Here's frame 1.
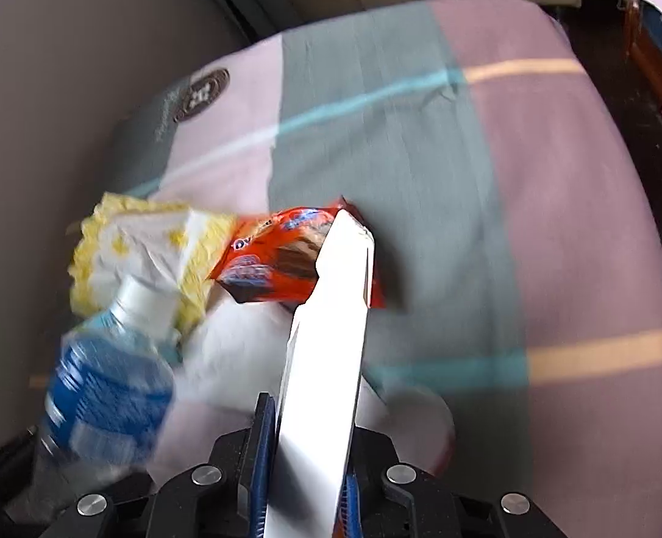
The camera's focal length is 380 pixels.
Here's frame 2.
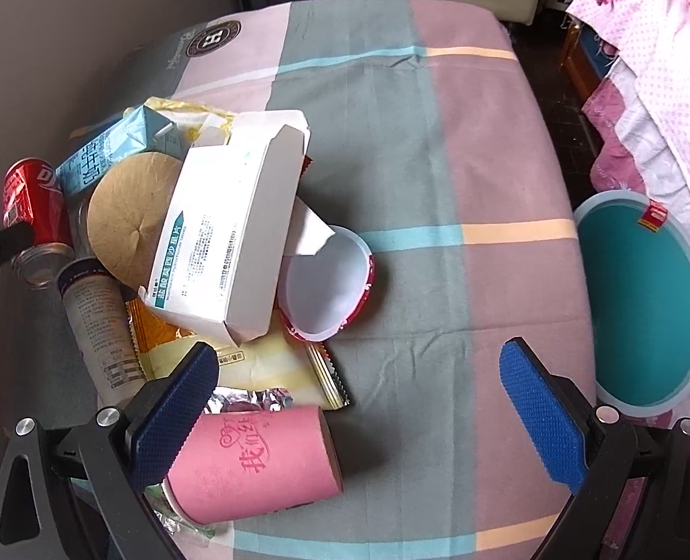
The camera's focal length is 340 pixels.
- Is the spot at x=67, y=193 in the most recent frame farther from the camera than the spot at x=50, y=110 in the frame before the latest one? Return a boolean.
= False
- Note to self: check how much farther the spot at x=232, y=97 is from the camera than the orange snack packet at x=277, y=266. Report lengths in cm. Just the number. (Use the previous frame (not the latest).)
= 15.1
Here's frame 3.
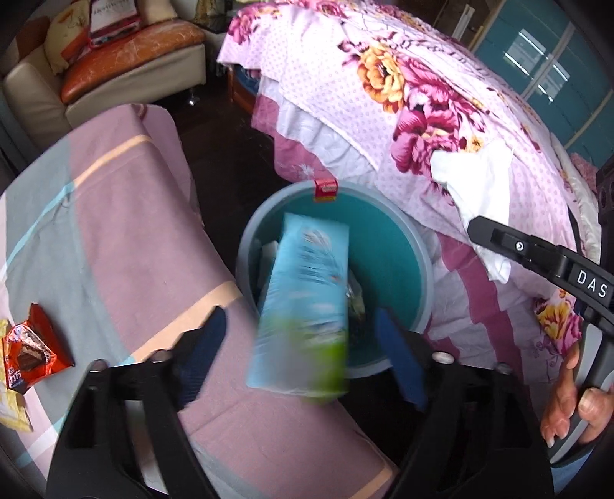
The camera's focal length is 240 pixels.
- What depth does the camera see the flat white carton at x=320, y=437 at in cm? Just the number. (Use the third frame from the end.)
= 8.4
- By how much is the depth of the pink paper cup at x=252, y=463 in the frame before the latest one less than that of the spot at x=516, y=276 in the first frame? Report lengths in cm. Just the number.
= 3.4
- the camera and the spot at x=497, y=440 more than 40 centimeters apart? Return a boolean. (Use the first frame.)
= False
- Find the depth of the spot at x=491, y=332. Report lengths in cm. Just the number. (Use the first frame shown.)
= 17.5
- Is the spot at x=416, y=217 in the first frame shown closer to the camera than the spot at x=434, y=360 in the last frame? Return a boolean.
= False
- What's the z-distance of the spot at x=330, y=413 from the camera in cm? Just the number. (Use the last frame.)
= 14.6
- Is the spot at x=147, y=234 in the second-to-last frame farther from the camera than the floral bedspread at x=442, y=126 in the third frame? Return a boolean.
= False
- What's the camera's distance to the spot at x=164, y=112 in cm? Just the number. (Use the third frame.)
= 34.1
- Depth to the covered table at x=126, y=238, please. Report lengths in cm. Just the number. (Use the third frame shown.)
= 15.9
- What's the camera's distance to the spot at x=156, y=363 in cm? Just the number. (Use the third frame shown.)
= 6.4
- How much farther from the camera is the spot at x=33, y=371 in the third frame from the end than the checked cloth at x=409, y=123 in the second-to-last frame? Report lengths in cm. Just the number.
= 7.9
